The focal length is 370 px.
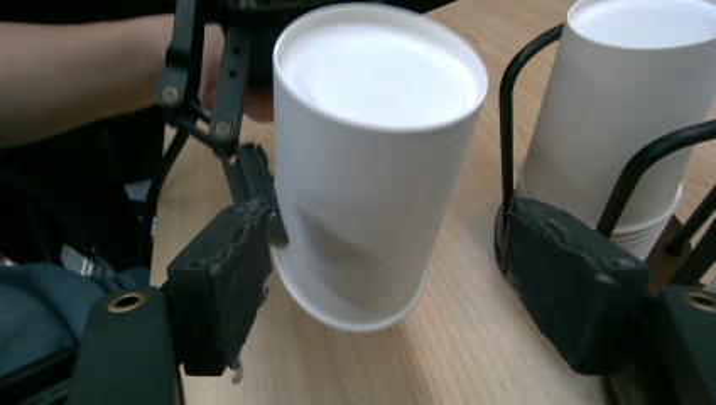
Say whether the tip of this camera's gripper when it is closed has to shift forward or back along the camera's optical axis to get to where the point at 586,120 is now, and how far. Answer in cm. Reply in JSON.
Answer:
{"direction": "forward", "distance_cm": 3.6}

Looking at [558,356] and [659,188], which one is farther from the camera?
[558,356]

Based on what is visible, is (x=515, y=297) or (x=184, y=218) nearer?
(x=515, y=297)

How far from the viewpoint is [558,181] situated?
17.7cm

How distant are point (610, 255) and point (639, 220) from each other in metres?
0.13

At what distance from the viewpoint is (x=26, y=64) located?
0.25 m

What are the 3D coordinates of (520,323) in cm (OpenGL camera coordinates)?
(9.7, -7.2, -21.7)

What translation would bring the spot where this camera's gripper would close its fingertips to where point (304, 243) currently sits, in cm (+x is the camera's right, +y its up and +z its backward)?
(-2.8, -0.9, -2.4)

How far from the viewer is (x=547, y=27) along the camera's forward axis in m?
0.42

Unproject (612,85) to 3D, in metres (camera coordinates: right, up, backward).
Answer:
(0.094, 0.043, -0.134)

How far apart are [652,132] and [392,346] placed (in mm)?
171

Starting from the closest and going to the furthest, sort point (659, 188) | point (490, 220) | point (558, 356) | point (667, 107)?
1. point (667, 107)
2. point (659, 188)
3. point (558, 356)
4. point (490, 220)

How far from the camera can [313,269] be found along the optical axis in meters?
0.14

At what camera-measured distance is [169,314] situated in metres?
0.06

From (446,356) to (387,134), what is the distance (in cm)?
16.8

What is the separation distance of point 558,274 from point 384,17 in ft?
0.30

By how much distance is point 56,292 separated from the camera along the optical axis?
295 mm

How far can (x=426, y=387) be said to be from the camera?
0.21 m

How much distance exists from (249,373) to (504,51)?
15.94 inches

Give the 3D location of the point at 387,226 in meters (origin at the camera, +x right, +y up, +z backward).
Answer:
(0.010, -0.008, -0.118)

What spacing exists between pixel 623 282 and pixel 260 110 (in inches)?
7.57

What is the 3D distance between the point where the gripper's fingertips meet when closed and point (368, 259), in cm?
2.1

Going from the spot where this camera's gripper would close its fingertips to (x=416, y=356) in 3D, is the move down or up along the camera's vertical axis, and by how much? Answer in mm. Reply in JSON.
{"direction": "down", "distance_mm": 86}

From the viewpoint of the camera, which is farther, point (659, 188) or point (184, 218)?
point (184, 218)

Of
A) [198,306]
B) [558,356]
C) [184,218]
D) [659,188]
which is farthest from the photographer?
[184,218]

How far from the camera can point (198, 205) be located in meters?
0.36

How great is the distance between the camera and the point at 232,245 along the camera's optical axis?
7.4 centimetres
